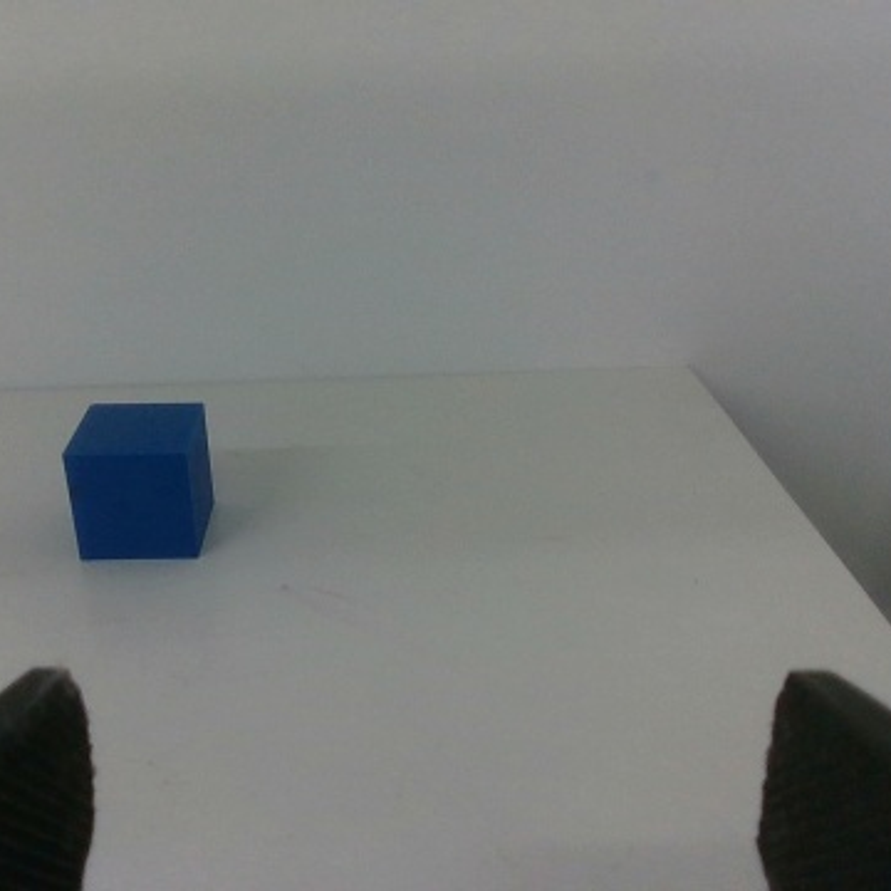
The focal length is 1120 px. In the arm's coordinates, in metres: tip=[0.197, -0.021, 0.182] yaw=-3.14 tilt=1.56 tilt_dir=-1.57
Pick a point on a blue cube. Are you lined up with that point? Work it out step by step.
Blue cube: at (139, 483)
Spot straight below the gripper: below the picture
Error right in the picture ≈ -0.109 m
Error up in the picture ≈ 0.322 m
Picture right, in the arm's axes = (cos(yaw), sin(yaw)) = (cos(-3.14), sin(-3.14)) = (-1.000, -0.002)
Picture up, in the arm's axes = (-sin(yaw), cos(yaw)) = (0.002, -1.000)
Move = error right × picture right + error up × picture up = -0.109 × (-1.000, -0.002) + 0.322 × (0.002, -1.000) = (0.110, -0.322) m
New position = tip + move = (0.197, -0.021) + (0.110, -0.322) = (0.307, -0.343) m
Length of the move = √(0.110² + (-0.322)²) = 0.340 m
Lined up (within 0.02 m)? 0.340 ≥ 0.02, so no
